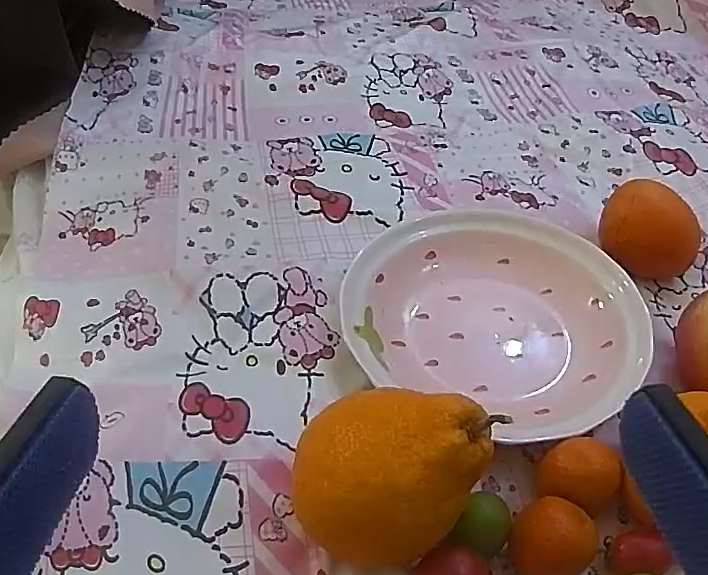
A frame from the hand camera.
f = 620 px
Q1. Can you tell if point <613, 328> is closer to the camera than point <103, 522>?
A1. No.

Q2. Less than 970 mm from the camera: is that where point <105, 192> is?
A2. Yes.

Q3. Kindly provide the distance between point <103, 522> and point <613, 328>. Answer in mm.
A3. 328 mm.

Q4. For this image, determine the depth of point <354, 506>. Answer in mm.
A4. 246 mm.

